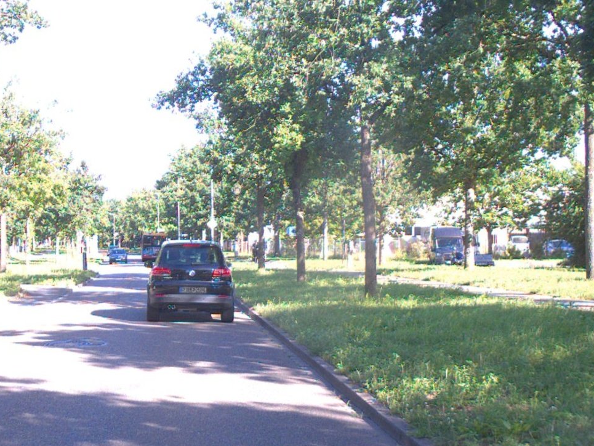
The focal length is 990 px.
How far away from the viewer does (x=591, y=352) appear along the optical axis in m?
11.5

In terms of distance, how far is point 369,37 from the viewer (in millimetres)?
21286

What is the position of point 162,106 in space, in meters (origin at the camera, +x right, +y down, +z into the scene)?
(-4.57, -3.74, 33.45)

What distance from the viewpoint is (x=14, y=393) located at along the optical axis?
10511 mm

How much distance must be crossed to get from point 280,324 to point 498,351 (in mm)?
7119

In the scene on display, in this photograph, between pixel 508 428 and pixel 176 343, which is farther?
pixel 176 343

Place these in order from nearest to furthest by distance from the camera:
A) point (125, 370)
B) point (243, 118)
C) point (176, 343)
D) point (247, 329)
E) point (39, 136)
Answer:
point (125, 370)
point (176, 343)
point (247, 329)
point (243, 118)
point (39, 136)

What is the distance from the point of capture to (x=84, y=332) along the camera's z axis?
1758 centimetres

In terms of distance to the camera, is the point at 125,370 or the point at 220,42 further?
the point at 220,42

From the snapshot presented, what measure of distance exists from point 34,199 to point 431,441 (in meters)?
50.5

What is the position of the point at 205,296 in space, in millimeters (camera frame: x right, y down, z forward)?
(-1808, 1389, 19626)

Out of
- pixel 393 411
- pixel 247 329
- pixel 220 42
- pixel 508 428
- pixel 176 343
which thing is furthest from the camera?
pixel 220 42

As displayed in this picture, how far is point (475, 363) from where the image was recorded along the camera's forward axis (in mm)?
11244

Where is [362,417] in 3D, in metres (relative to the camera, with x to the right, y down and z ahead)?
(0.61, 1.74, 9.34)

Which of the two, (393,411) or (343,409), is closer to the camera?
(393,411)

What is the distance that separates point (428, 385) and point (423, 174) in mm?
28206

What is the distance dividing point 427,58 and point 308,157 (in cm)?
1369

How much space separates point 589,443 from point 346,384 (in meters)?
4.33

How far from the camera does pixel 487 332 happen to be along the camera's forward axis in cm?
1396

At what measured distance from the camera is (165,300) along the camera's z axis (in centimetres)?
1963

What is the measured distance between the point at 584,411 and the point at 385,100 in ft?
39.0

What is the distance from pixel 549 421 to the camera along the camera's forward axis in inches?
303

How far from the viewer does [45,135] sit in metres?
45.0
